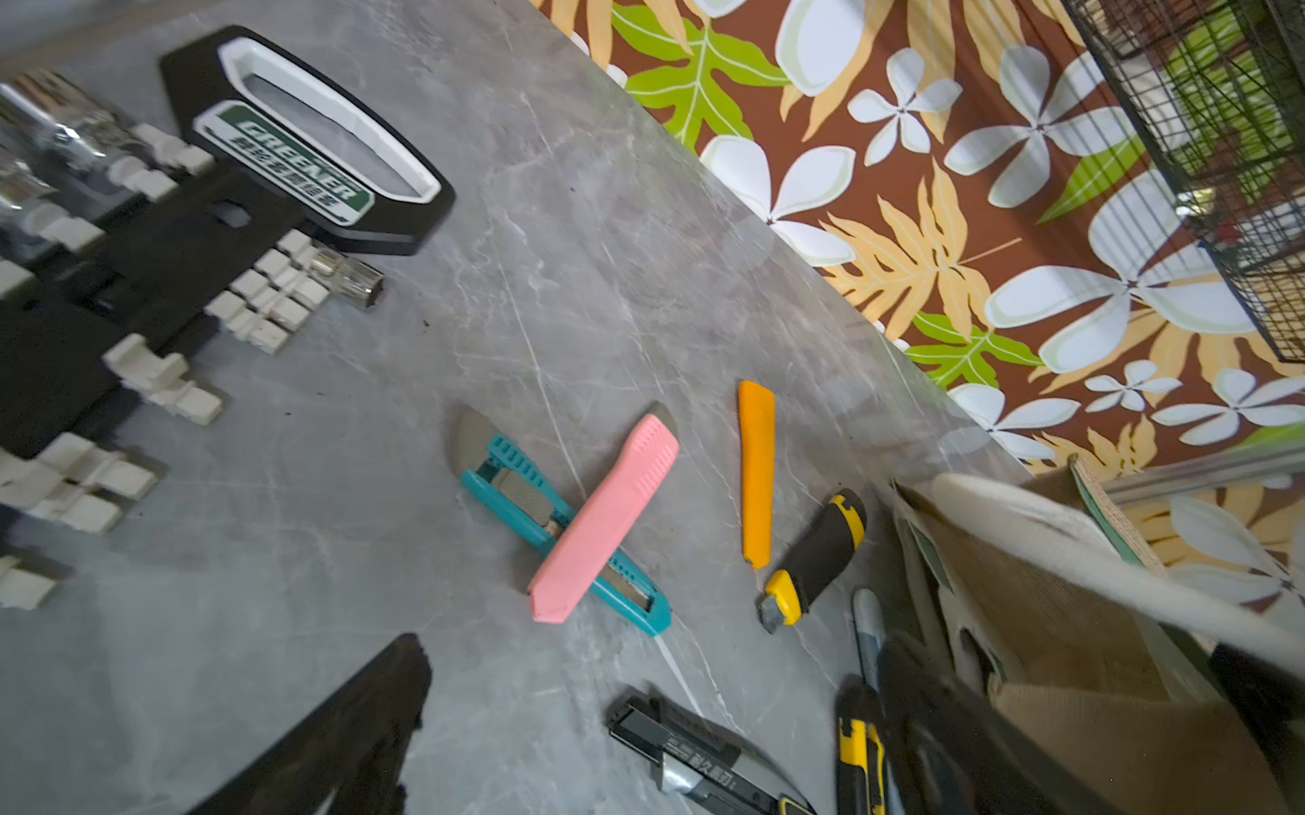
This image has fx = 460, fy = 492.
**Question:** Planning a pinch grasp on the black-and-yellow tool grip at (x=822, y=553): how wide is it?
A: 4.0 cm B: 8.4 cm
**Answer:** A

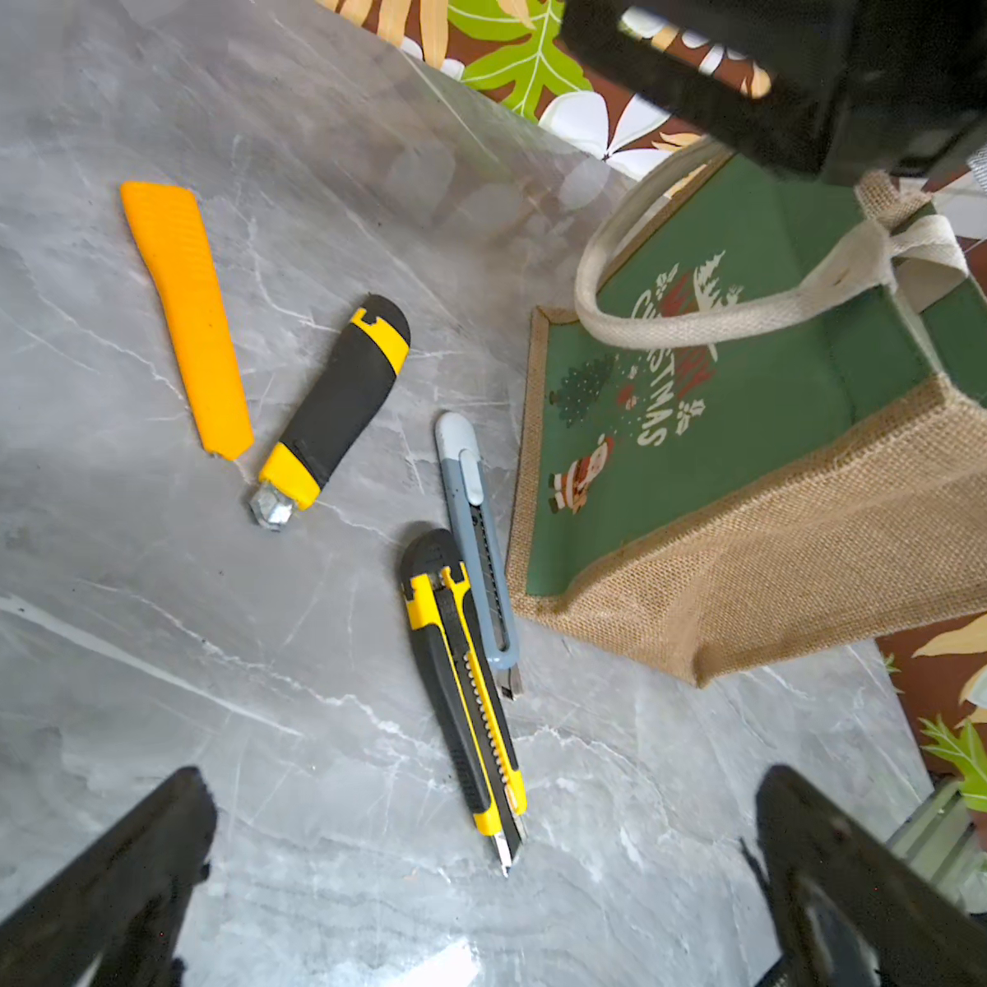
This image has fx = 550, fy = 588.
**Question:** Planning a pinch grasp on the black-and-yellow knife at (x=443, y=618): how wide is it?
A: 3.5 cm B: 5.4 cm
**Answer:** A

